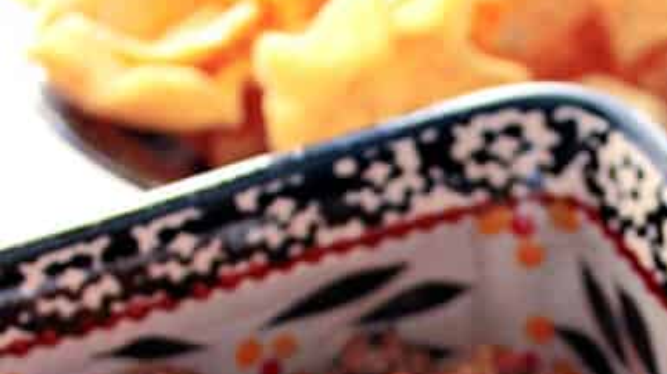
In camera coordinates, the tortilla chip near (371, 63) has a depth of 55.0 cm.
